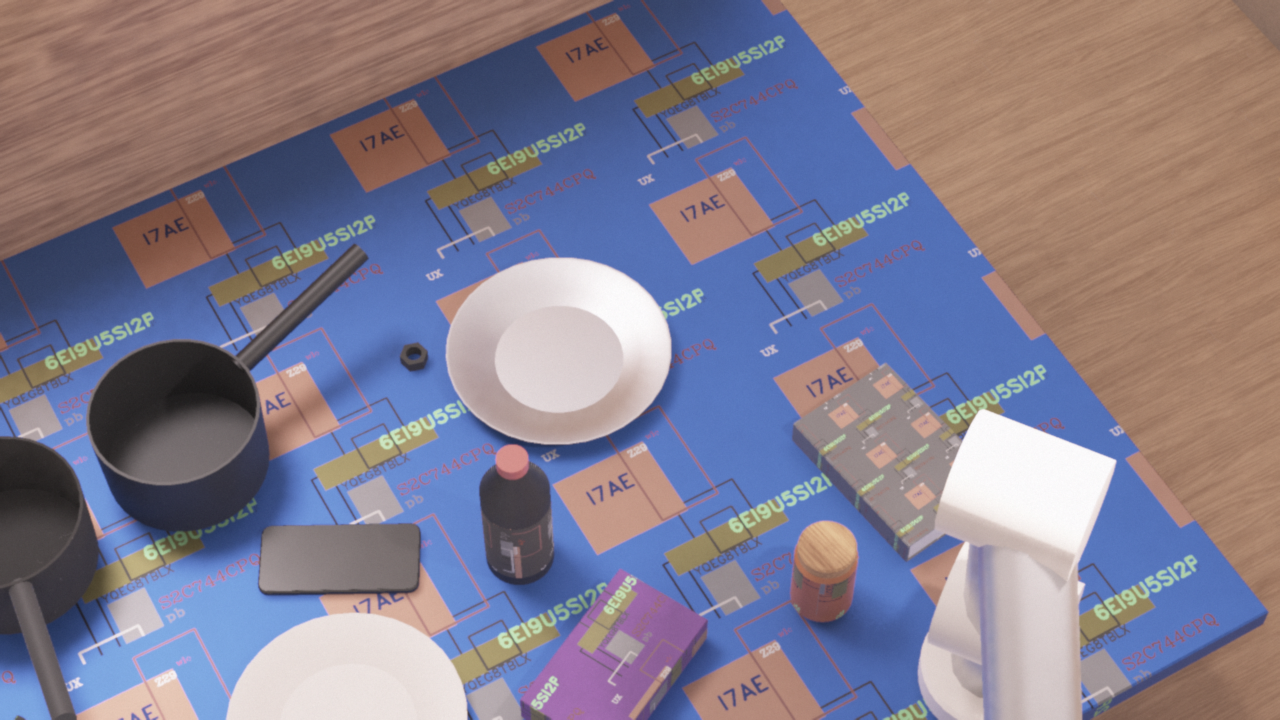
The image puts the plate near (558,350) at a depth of 8.4 ft.
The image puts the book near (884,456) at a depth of 8.0 ft.
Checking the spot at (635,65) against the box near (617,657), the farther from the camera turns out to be the spot at (635,65).
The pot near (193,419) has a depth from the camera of 8.2 ft.
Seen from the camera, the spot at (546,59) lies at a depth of 9.1 ft.
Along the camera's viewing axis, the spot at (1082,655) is 7.7 ft out.
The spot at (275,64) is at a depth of 8.5 ft.
